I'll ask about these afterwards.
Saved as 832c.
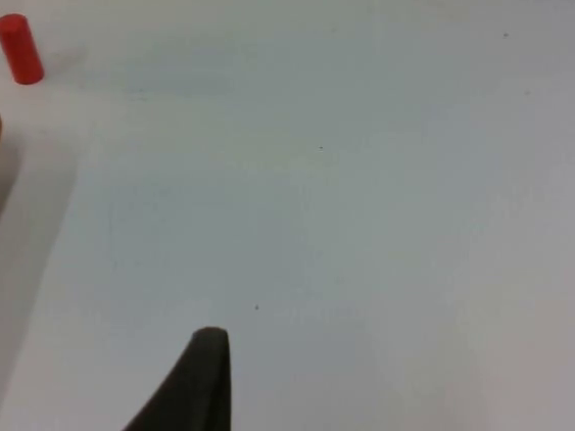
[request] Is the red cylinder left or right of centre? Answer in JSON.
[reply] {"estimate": "left"}
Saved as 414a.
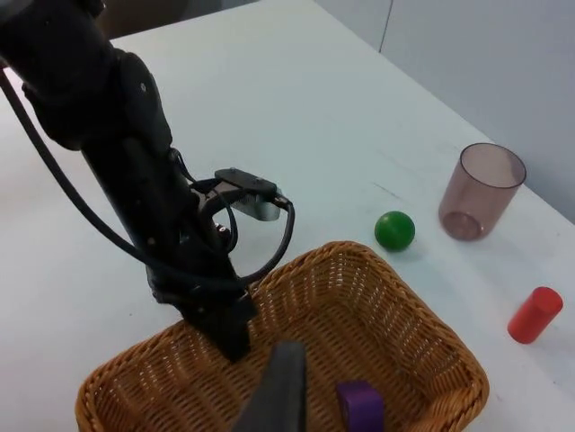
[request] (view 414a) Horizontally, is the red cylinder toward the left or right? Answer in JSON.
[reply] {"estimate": "right"}
